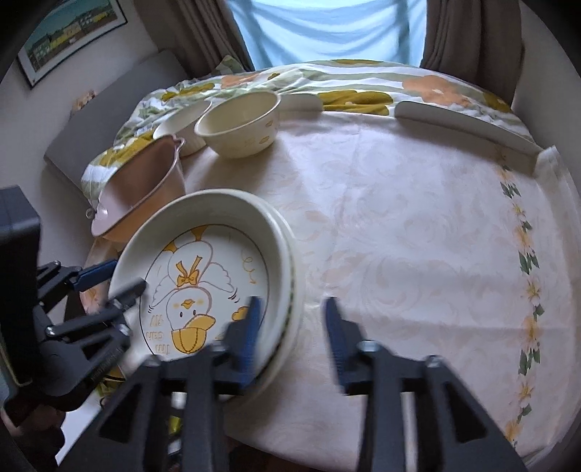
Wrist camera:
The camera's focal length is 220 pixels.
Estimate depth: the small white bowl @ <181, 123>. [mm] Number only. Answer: 338
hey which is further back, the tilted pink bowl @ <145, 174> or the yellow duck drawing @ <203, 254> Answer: tilted pink bowl
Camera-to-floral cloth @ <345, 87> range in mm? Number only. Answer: 666
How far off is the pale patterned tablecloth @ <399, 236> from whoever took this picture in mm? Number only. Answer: 175
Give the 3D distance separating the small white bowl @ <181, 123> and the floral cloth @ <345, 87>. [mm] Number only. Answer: 646
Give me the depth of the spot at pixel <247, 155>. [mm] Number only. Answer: 255
